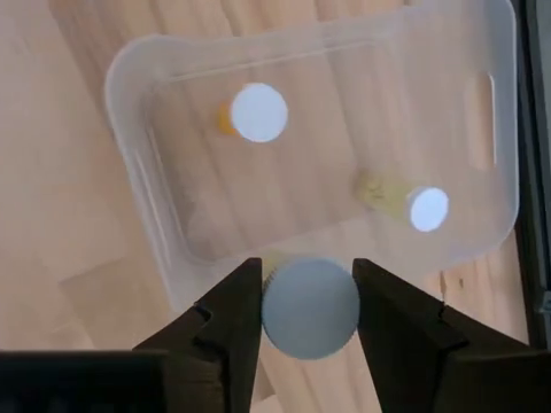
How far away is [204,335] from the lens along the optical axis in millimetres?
62

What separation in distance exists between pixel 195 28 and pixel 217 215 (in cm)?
11.3

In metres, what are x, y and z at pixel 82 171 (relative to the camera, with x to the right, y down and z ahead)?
(-0.111, -0.020, 0.216)

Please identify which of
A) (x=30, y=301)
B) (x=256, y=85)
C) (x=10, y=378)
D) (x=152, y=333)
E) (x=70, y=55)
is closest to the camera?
(x=10, y=378)

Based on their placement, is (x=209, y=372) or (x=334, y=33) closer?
(x=209, y=372)

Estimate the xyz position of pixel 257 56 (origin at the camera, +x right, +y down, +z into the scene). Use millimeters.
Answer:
(-11, -92, 230)

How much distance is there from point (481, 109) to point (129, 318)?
0.30 meters

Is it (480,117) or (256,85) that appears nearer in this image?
(256,85)

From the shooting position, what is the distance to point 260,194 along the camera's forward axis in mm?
249

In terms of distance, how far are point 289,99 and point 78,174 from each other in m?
0.14

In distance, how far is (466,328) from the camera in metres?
0.07

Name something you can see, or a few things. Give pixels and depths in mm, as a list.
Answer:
- white cap [310, 309]: 91 mm

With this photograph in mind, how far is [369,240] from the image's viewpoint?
11.12 inches

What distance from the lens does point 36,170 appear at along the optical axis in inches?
8.22

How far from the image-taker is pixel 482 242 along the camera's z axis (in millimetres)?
318

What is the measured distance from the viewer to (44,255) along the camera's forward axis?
0.22 m

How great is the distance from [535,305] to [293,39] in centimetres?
31.7

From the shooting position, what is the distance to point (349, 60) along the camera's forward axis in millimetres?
248
